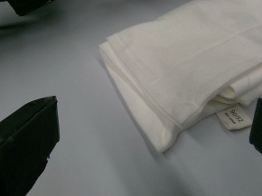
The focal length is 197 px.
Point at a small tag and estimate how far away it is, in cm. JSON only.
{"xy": [233, 115], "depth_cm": 16.4}
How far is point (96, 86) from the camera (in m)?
0.215
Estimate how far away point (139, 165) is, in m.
0.159
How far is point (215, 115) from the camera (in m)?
0.171
